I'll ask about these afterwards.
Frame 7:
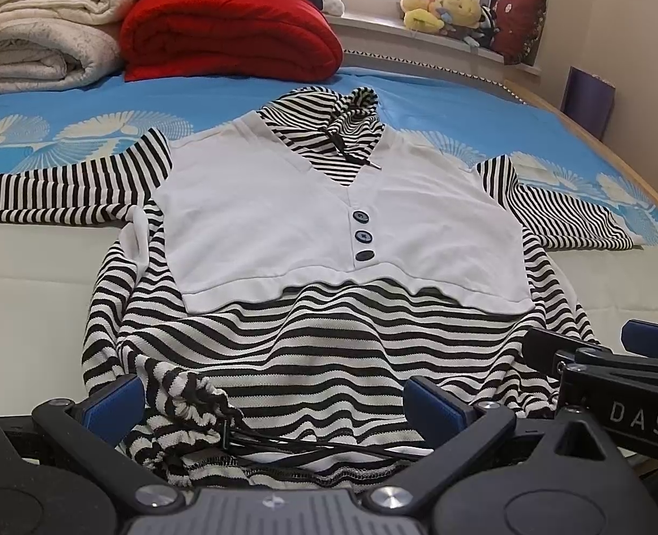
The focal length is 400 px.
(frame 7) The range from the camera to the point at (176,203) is forty-five centimetres.
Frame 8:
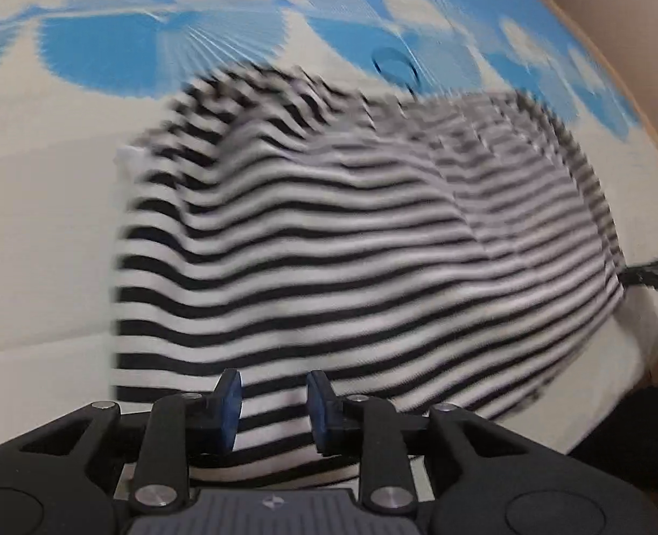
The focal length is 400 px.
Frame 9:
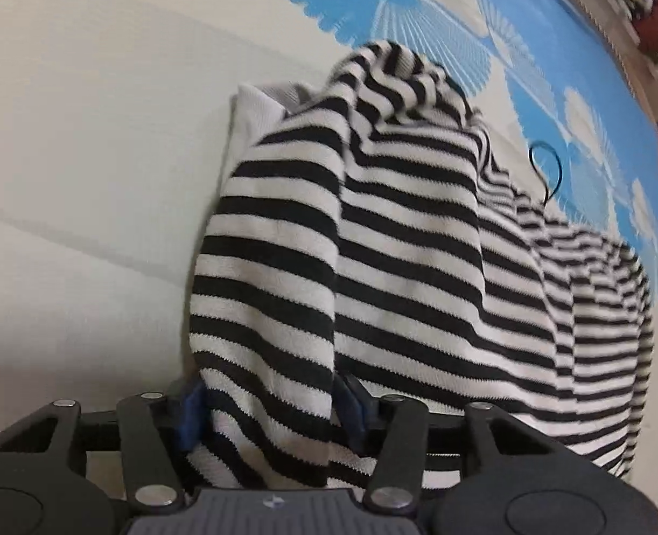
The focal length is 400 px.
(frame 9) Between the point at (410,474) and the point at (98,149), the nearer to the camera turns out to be the point at (410,474).
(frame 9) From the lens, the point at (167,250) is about fifteen centimetres away.
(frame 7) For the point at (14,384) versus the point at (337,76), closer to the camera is the point at (14,384).
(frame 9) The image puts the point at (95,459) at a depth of twelve centimetres.
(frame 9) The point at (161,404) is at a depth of nine centimetres.
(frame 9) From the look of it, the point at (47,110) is thirteen centimetres from the camera.
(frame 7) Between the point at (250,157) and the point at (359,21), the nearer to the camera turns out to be the point at (250,157).
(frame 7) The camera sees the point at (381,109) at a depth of eighty-eight centimetres.
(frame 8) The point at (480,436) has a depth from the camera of eight centimetres.
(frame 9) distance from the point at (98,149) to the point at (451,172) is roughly fifteen centimetres
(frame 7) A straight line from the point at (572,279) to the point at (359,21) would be one hundred twenty-six centimetres long.
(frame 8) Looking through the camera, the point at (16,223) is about nineteen centimetres away.
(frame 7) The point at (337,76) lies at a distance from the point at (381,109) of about twenty-six centimetres.
